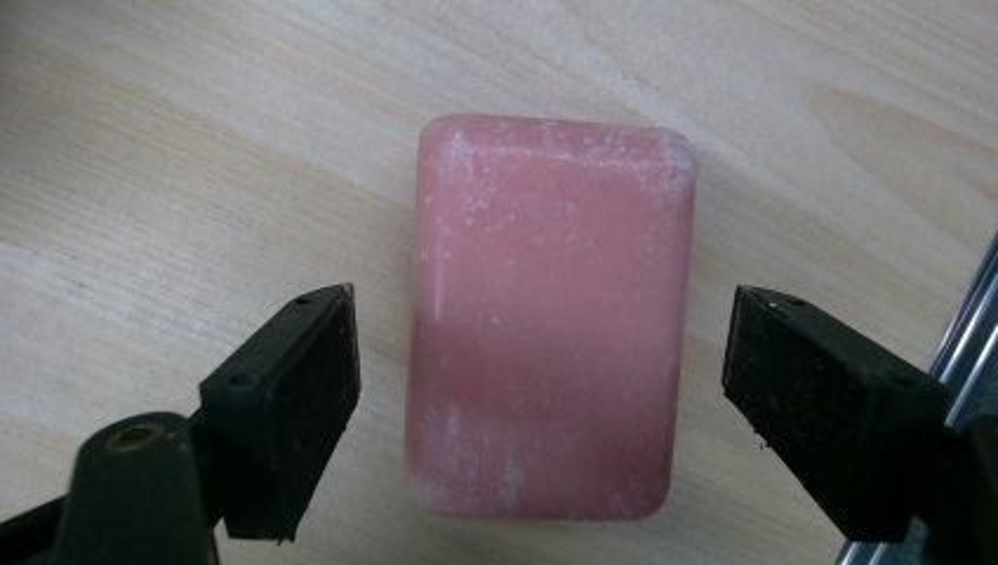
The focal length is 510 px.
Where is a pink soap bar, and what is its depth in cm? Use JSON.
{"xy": [556, 201], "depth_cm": 9.1}
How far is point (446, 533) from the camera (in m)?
0.126
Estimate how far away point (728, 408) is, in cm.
12.6
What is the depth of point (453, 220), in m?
0.091
